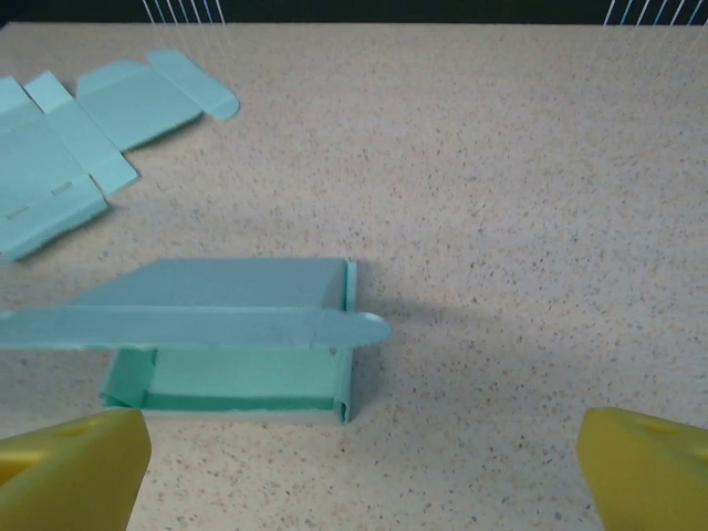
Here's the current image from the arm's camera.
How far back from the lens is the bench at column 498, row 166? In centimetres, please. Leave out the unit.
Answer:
40.1
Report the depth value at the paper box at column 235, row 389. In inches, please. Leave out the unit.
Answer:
11.7
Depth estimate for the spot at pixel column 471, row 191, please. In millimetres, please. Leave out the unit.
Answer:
386
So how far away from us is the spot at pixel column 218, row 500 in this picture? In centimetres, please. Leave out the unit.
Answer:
25.9
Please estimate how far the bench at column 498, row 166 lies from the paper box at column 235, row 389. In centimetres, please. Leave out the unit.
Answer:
29.9
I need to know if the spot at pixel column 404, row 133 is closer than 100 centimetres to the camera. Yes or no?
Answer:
Yes
